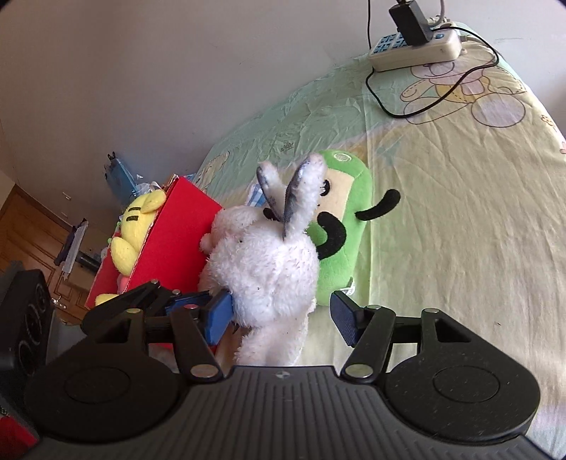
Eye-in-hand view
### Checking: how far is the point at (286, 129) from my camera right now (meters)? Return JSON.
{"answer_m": 0.489}

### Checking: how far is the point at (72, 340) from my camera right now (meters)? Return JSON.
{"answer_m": 0.126}

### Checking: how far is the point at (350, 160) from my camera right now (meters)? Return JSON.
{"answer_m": 0.241}

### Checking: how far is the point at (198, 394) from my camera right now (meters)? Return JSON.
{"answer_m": 0.048}

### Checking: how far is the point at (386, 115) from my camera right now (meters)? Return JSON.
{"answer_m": 0.310}

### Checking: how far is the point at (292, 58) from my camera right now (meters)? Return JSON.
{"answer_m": 0.508}

